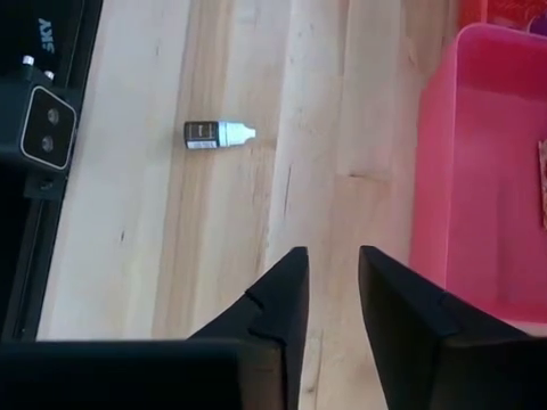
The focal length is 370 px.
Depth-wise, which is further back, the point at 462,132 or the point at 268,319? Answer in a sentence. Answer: Given the point at 462,132 and the point at 268,319, the farther one from the lens is the point at 462,132.
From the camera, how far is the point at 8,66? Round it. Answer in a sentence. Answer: Measured from the camera, the point at 8,66 is 28 cm away.
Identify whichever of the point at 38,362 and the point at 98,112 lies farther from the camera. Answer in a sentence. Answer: Given the point at 38,362 and the point at 98,112, the farther one from the lens is the point at 98,112.
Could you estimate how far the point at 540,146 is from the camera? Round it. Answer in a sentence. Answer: The range from the camera to the point at 540,146 is 28 cm.
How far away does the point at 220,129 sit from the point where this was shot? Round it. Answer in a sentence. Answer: The distance between the lens and the point at 220,129 is 26 cm.
